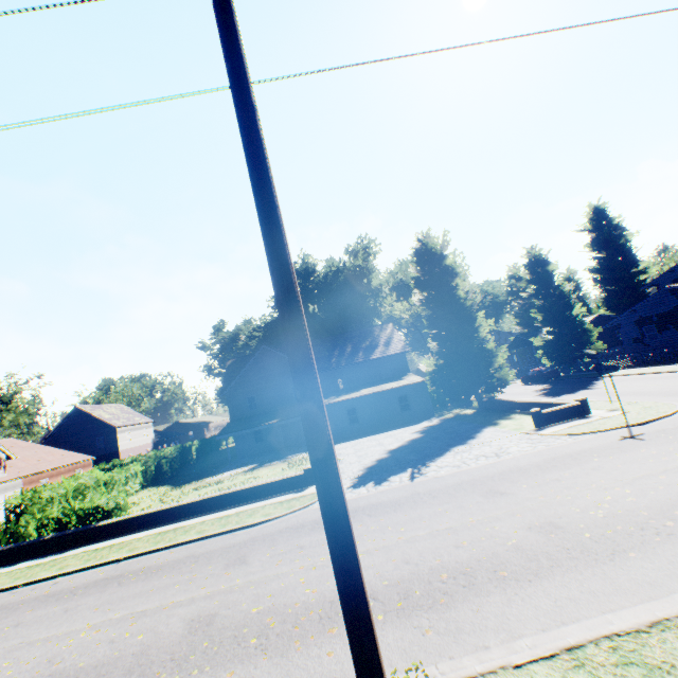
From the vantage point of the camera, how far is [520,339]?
58.0m

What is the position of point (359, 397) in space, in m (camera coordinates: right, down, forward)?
(1.95, 5.56, 32.06)

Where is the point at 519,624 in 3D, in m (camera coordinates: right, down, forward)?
(2.82, 4.46, 5.30)

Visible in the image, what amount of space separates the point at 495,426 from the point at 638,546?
1467 cm

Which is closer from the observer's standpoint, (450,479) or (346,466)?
(450,479)

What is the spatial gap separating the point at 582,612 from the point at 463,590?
1893 mm

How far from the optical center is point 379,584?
23.7 feet

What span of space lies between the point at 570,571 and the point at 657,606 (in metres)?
1.31

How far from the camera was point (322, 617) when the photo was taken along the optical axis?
6602mm

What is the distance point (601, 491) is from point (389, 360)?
2888cm

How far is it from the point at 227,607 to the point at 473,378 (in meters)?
22.7

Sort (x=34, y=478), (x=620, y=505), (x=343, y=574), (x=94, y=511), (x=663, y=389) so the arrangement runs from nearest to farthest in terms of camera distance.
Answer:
(x=343, y=574)
(x=620, y=505)
(x=94, y=511)
(x=663, y=389)
(x=34, y=478)

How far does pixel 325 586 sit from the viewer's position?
7.63 m

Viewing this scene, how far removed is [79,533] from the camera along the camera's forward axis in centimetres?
1591

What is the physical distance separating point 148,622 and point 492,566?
7871 millimetres

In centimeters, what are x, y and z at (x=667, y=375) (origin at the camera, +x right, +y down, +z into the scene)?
(2308, 256, 2378)

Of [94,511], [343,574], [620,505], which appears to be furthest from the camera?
[94,511]

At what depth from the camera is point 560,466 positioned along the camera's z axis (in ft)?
37.4

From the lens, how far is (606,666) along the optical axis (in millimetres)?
4184

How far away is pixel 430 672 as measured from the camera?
484cm

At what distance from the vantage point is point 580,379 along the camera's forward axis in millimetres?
32906

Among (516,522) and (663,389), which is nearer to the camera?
(516,522)

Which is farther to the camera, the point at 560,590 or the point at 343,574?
the point at 560,590
